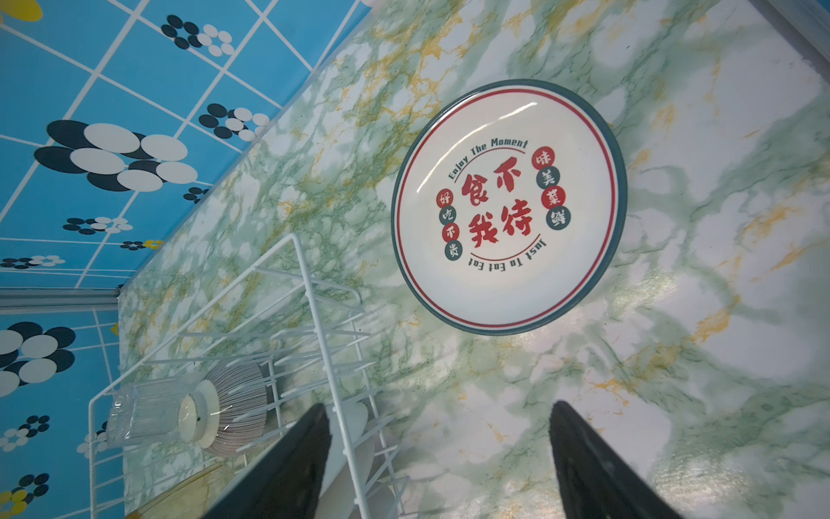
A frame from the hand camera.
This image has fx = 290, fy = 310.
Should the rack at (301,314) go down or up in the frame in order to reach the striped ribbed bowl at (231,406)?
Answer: Down.
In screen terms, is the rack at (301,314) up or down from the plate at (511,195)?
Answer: Down.
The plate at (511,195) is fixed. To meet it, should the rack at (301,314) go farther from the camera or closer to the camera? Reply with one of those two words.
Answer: Closer.
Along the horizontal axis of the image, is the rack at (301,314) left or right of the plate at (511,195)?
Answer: Left.
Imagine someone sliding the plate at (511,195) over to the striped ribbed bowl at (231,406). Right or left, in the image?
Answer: Left.
